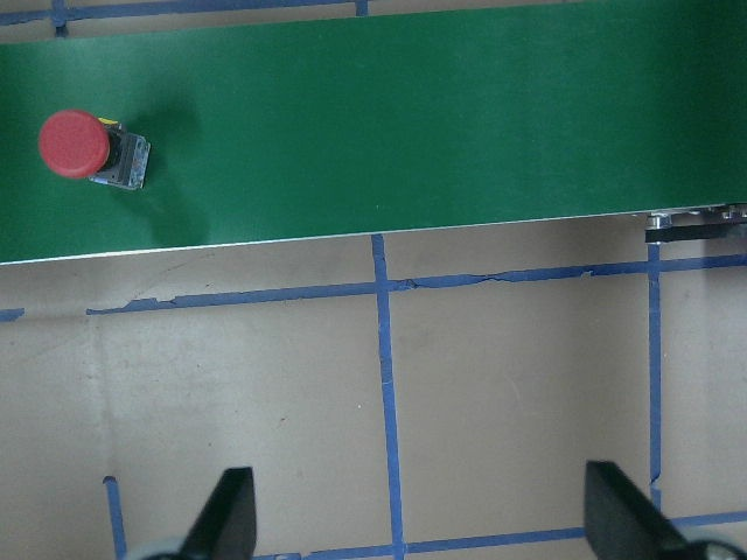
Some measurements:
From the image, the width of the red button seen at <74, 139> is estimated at 4.0 centimetres.
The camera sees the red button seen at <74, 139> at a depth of 32.1 centimetres.
